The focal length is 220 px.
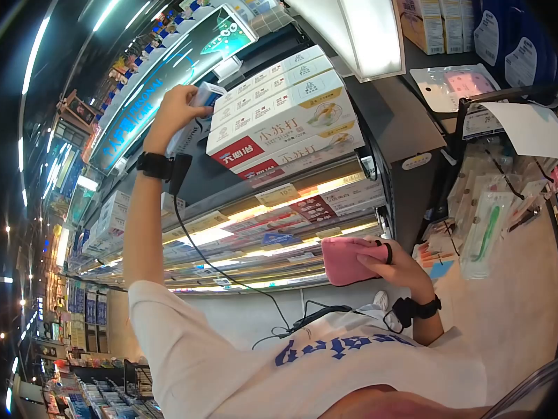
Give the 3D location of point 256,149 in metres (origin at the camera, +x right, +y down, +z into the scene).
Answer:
(-0.029, -0.078, 0.271)

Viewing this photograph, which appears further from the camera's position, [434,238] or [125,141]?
[125,141]

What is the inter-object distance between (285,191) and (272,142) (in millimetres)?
100

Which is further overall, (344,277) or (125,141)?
(125,141)

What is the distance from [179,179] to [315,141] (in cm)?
22.5

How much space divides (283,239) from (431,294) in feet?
1.272

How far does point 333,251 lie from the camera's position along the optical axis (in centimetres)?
34.7

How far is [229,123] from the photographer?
0.263 metres

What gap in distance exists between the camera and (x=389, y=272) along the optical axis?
0.304 meters

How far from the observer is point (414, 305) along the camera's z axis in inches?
12.42

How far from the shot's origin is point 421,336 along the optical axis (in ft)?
1.006

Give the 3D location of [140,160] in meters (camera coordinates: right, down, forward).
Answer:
(-0.194, -0.071, 0.251)

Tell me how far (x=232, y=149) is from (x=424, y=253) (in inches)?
28.62

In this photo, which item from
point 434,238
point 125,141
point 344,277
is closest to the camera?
point 344,277

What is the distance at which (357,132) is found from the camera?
9.88 inches

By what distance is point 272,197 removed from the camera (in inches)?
14.04

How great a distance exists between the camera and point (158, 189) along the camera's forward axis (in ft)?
0.953

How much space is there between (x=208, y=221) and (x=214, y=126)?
202mm

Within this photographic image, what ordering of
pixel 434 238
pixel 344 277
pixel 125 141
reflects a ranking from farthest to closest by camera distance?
pixel 125 141 → pixel 434 238 → pixel 344 277

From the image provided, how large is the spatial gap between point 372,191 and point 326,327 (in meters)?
0.310

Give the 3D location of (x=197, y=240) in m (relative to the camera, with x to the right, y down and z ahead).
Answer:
(-0.245, 0.091, 0.610)

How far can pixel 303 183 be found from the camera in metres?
0.332
